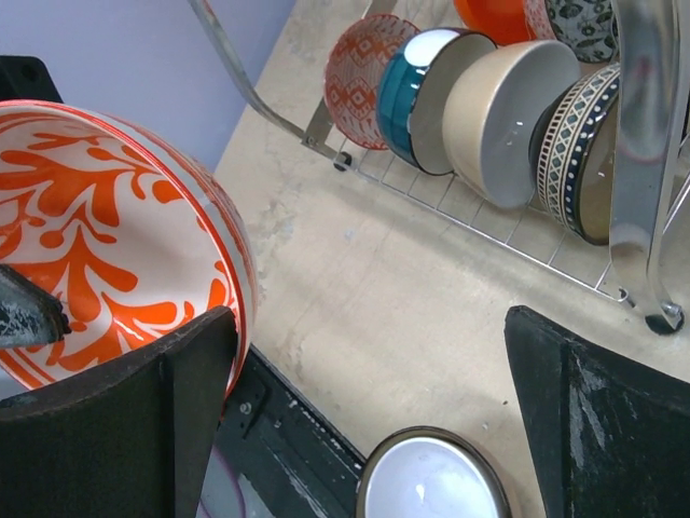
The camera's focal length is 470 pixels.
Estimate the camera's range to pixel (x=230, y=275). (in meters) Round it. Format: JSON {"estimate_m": 0.14}
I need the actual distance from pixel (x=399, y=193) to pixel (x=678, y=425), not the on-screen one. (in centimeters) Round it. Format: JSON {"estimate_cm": 45}
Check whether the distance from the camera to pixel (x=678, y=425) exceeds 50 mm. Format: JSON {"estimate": true}
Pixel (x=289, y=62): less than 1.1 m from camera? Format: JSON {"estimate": true}
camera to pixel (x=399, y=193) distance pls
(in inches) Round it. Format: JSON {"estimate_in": 20}
